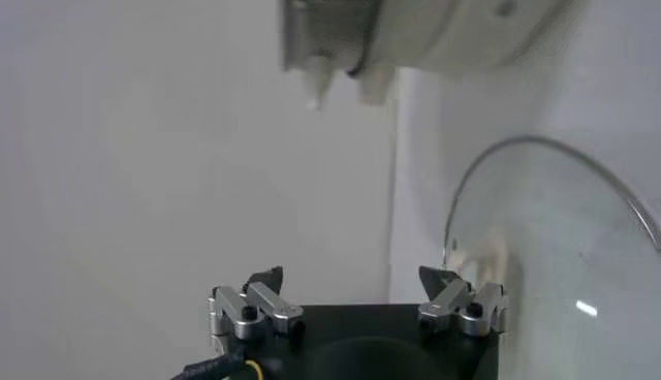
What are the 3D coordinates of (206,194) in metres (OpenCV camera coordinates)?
(-0.249, 0.003, 0.661)

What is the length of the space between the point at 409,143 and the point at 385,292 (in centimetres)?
33.5

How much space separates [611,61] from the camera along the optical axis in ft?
0.750

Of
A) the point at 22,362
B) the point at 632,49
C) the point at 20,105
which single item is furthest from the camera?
the point at 22,362

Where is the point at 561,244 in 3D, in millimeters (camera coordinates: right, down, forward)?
(185, 41, 273)

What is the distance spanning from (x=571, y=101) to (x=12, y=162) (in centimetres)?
84.5

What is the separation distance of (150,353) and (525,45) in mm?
824

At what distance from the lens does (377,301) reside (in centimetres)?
74.3

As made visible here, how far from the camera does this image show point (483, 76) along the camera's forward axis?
37.9cm

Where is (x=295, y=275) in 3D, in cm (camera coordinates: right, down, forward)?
(-7.9, 17.1, 71.1)

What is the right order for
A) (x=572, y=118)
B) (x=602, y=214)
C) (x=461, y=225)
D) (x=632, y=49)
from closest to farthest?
(x=632, y=49) → (x=602, y=214) → (x=572, y=118) → (x=461, y=225)

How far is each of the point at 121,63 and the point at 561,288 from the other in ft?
2.386

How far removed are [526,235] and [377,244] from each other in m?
0.423

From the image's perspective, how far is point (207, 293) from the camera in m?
0.693

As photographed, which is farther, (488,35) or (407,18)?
(488,35)

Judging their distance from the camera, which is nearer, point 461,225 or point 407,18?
point 407,18

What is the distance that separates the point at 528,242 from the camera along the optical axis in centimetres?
31.0

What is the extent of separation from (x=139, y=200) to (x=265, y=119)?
28.8 centimetres

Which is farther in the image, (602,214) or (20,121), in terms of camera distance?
(20,121)

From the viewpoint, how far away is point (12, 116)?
0.599 meters

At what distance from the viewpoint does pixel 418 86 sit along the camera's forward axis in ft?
1.883

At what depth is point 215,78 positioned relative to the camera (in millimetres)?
628

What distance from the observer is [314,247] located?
0.706 meters
